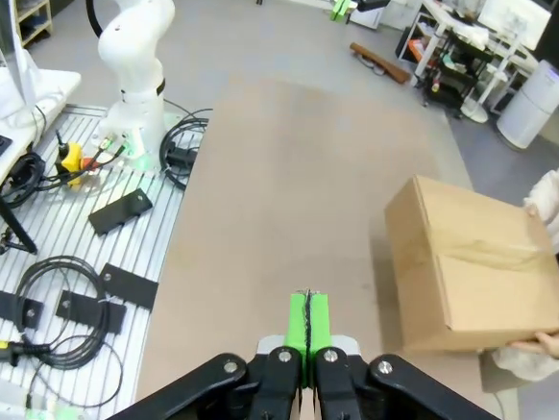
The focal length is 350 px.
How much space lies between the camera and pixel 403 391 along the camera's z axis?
0.274 feet

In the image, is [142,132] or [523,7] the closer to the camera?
[142,132]

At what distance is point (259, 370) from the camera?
101 mm

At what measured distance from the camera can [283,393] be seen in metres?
0.084

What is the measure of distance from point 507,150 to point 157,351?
308.6 centimetres

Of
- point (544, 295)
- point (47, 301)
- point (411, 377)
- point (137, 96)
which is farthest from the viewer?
point (137, 96)

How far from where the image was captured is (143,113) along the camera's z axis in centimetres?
77.2

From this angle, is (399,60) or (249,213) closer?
(249,213)

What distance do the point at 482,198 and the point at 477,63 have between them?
2.499 m

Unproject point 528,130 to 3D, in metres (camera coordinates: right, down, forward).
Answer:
(2.160, -0.708, 2.429)

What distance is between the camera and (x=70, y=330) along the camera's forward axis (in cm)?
57.6

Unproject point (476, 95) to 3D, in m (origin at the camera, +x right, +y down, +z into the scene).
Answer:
(1.835, -1.080, 2.774)

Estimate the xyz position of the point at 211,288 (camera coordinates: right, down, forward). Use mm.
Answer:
(-111, 128, 552)

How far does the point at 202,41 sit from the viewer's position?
2539 mm

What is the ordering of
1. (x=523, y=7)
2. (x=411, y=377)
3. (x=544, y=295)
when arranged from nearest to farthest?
1. (x=411, y=377)
2. (x=544, y=295)
3. (x=523, y=7)

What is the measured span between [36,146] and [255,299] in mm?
774

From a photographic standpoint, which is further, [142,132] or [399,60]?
[399,60]

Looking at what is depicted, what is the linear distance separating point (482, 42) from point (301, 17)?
1.827m

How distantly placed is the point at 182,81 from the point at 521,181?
2.675 metres

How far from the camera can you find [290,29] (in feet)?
9.720

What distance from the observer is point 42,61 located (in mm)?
2155

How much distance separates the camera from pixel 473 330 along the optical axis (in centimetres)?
38.0

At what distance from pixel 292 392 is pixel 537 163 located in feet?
11.325
